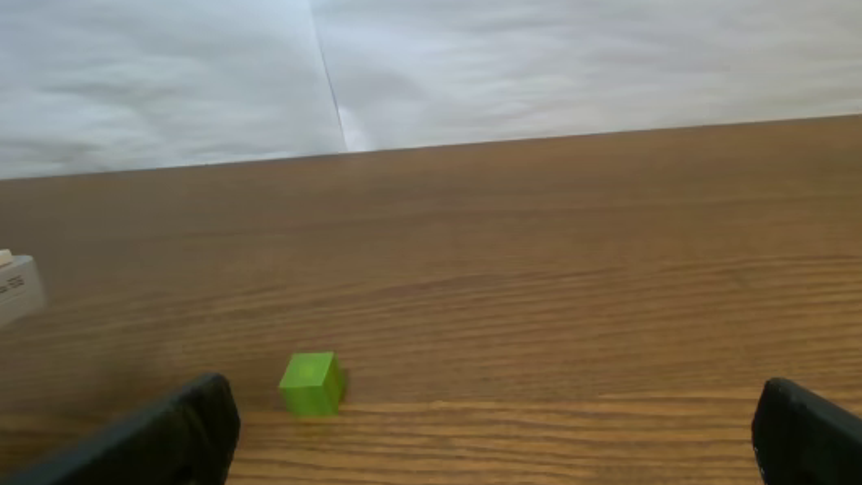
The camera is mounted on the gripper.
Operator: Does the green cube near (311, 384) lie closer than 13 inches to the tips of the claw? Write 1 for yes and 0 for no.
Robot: 1
